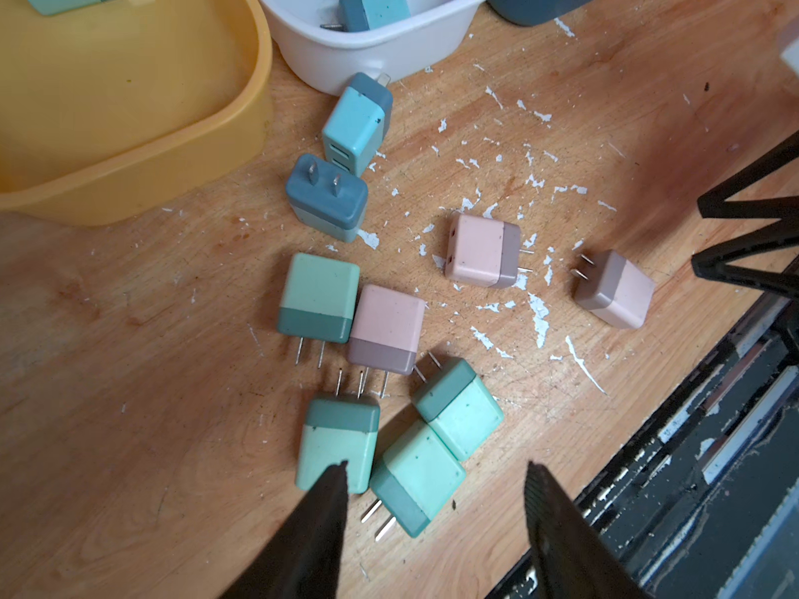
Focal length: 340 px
The gripper needs to line up with the teal plug seen at (455, 402); what side-to-side move does that take?
1.4 cm right
Estimate the straight-line distance from the gripper tips to the yellow tray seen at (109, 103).
27.3 cm
Report the distance the teal plug seen at (455, 402) lies ahead of the fingertips along the gripper's heading.
9.1 cm
